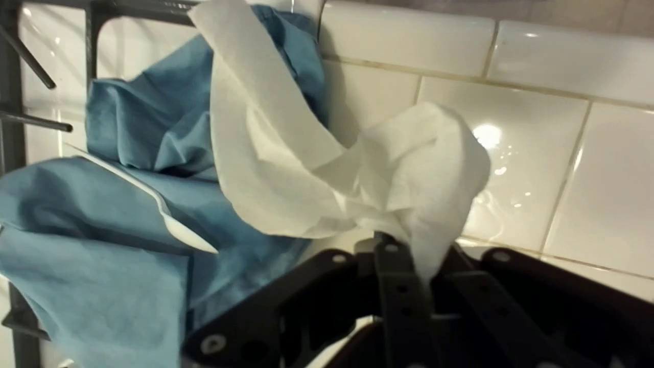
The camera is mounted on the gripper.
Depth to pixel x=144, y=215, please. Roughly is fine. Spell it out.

Two hundred seventy-four millimetres

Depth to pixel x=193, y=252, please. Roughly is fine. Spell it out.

Two hundred seventy millimetres

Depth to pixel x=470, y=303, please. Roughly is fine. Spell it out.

Ninety-two millimetres

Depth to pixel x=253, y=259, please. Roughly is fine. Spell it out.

Two hundred sixty-nine millimetres

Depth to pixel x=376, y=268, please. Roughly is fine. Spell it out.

One hundred sixteen millimetres

